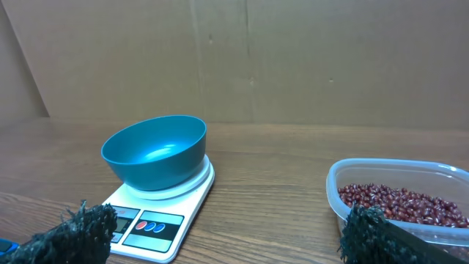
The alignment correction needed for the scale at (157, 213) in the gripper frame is 0.109 m left and 0.177 m down.
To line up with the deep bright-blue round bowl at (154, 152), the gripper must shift left.
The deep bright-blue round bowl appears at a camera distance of 0.454 m.
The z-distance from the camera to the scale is 0.340 m.
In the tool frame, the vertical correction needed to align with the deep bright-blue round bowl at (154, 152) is 0.155 m down.
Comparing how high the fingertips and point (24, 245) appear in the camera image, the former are higher.
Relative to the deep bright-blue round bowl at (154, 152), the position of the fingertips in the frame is lower.
